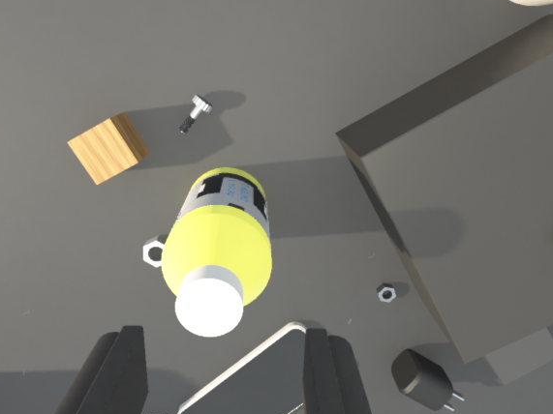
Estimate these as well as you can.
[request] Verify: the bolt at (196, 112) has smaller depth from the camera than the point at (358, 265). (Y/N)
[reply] Y
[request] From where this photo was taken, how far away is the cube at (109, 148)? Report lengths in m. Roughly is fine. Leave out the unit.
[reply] 0.27
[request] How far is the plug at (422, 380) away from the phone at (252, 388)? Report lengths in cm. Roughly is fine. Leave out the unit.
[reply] 14
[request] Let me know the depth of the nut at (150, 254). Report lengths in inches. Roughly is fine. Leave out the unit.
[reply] 13
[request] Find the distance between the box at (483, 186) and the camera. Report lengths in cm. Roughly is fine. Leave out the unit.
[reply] 24
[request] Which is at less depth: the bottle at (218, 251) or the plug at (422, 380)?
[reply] bottle
